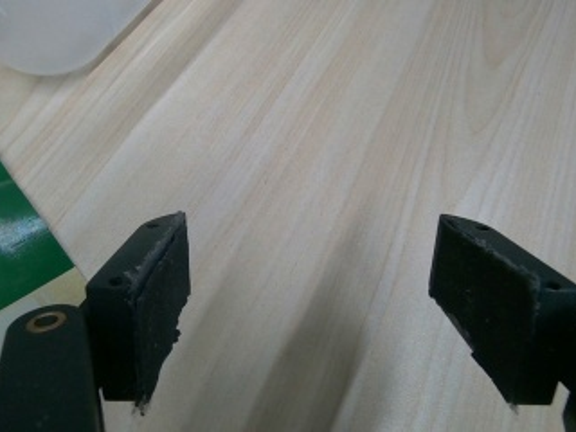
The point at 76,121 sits 14.3 centimeters from the camera.
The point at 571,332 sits 6.9 centimeters from the camera.
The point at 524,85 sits 18.3 centimeters from the camera.
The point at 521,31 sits 19.7 centimeters from the camera.
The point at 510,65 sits 18.7 centimeters from the camera.
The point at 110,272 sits 6.7 centimeters from the camera.
